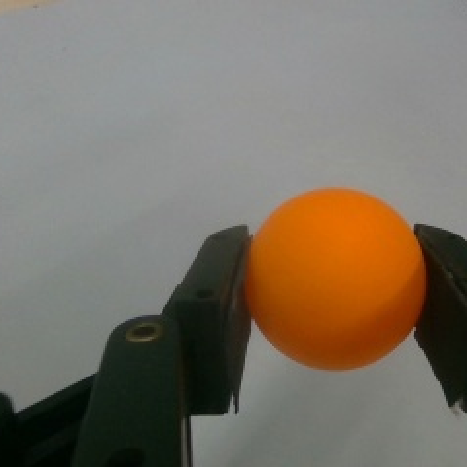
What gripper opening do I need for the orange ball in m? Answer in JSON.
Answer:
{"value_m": 0.034}
